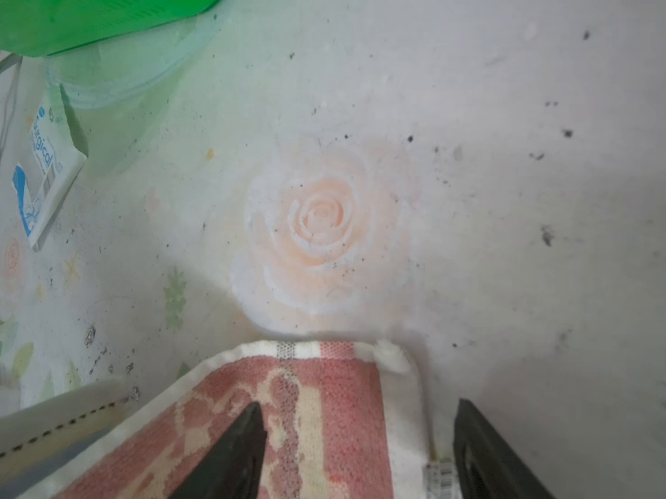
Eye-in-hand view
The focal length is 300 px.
The left/right displacement of the patterned towel at [336, 393] relative to the tool tip is 0.008 m left.
Looking down the gripper's axis, the fingertips are behind the patterned towel at [336, 393] by 0.023 m.
